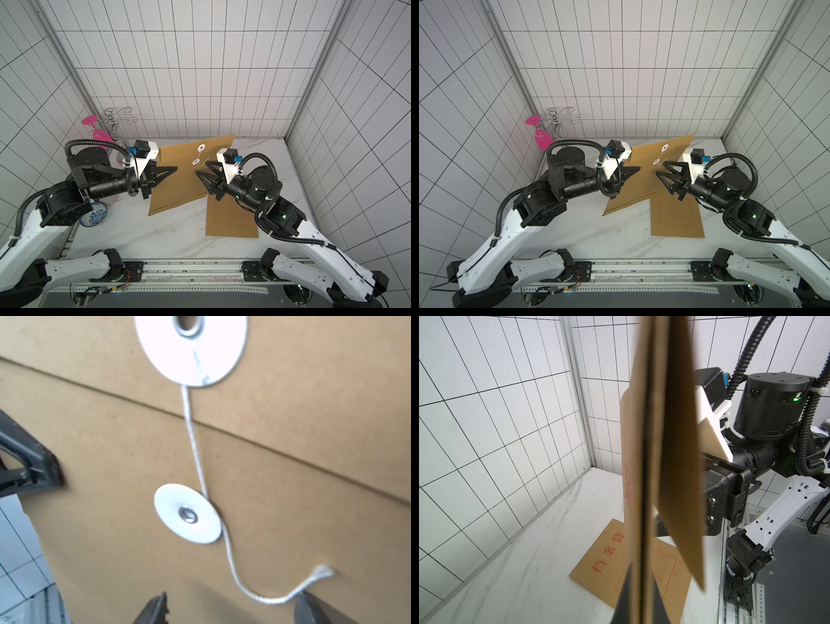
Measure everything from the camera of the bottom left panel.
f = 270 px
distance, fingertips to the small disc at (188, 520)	3.3 centimetres.
